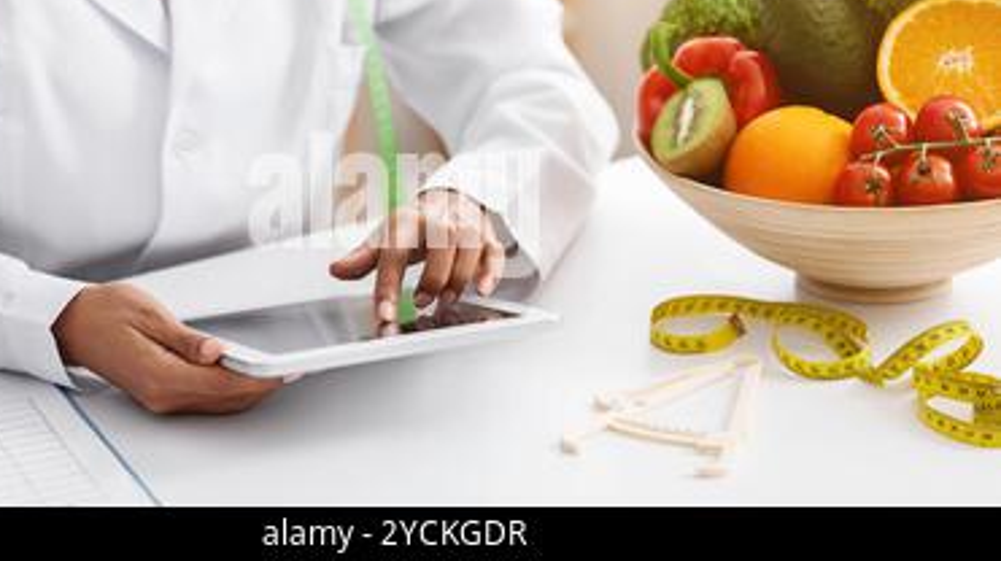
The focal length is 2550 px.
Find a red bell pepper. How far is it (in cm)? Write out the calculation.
Location: (721, 66)
Edges: (640, 87), (775, 71)
Size in pixels = √((775 − 640)² + (87 − 71)²) = 136 px
Real size ≈ 8.4 cm
Distance from the camera = focal length × real size / size in pixels = 2550 × 8.4 / 136 = 157.5 cm
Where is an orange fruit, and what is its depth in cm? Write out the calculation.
Location: (789, 157)
Edges: (724, 171), (848, 144)
Size in pixels = √((848 − 724)² + (171 − 144)²) = 127 px
Real size ≈ 7.6 cm
Distance from the camera = focal length × real size / size in pixels = 2550 × 7.6 / 127 = 152.6 cm
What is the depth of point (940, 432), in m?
1.435
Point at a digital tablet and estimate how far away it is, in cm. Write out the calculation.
Location: (357, 333)
Edges: (190, 325), (557, 319)
Size in pixels = √((557 − 190)² + (325 − 319)²) = 367 px
Real size ≈ 21.3 cm
Distance from the camera = focal length × real size / size in pixels = 2550 × 21.3 / 367 = 148.0 cm
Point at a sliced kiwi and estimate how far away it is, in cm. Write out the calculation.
Location: (694, 130)
Edges: (675, 173), (716, 79)
Size in pixels = √((716 − 675)² + (173 − 79)²) = 103 px
Real size ≈ 6.3 cm
Distance from the camera = focal length × real size / size in pixels = 2550 × 6.3 / 103 = 156.0 cm
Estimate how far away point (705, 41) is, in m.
1.610
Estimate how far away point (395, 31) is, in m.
1.886
